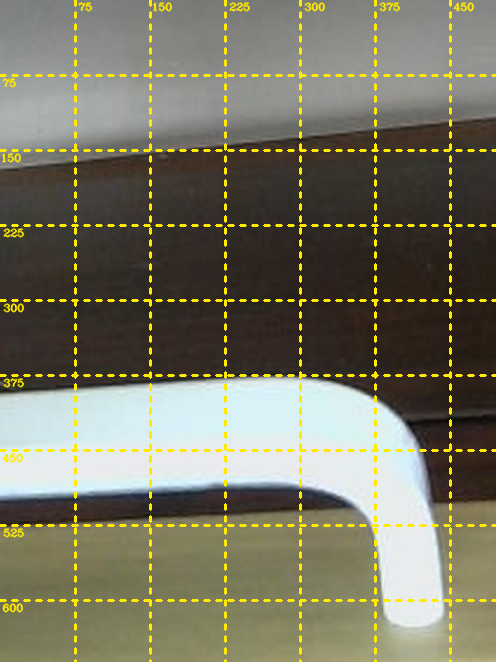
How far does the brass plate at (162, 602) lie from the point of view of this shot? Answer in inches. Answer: About 6.0 inches
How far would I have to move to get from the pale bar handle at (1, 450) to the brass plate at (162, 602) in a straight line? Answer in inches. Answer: About 1.3 inches
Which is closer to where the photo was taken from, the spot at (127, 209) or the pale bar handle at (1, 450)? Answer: The pale bar handle at (1, 450)
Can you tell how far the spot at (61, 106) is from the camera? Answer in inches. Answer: About 11.0 inches
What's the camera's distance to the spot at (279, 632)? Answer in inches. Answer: About 5.8 inches
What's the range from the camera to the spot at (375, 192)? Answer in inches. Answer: About 10.0 inches
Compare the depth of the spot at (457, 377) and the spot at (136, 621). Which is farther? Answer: The spot at (457, 377)
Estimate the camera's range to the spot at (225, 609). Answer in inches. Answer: About 6.0 inches
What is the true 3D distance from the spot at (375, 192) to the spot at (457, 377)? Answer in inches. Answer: About 2.9 inches
